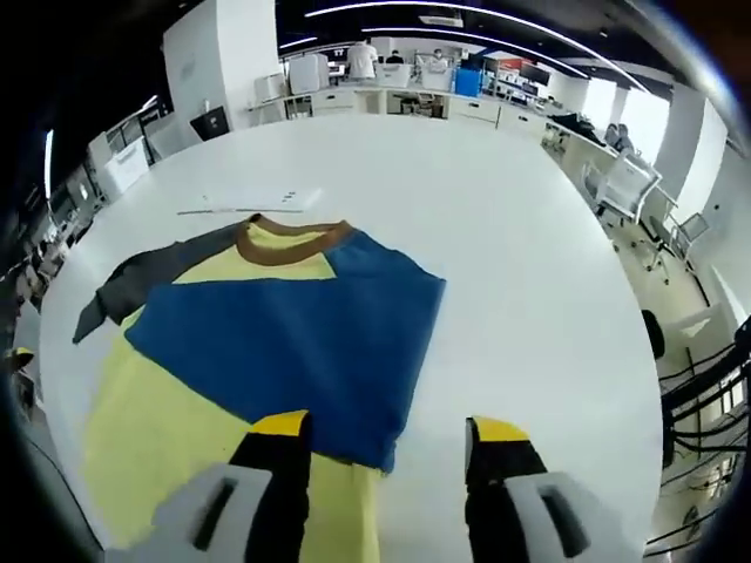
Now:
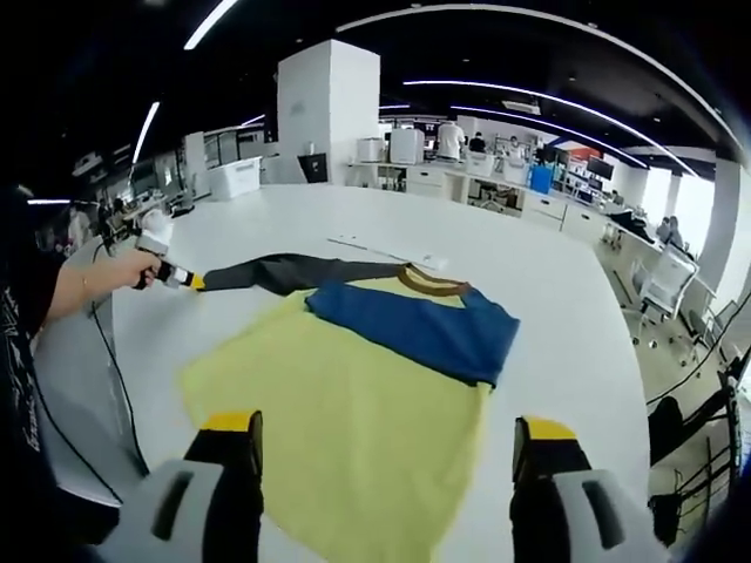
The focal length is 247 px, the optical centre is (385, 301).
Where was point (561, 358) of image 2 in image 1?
[532, 345]
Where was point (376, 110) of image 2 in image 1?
[274, 47]
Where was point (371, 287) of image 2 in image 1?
[197, 280]
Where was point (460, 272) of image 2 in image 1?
[343, 210]
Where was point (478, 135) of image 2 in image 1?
[394, 53]
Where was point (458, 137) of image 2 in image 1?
[370, 56]
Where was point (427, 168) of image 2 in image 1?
[334, 90]
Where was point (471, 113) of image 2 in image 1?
[385, 33]
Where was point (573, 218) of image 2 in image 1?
[508, 120]
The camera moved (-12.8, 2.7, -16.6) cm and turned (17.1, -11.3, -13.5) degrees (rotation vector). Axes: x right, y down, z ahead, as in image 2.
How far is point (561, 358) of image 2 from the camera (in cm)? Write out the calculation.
Same point in image 1: (532, 345)
Lens distortion: too large to triangulate
Depth by eye ≈ 29.1 cm
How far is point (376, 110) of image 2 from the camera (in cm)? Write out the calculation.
Same point in image 1: (274, 47)
Lens distortion: too large to triangulate
Depth by eye ≈ 256.8 cm
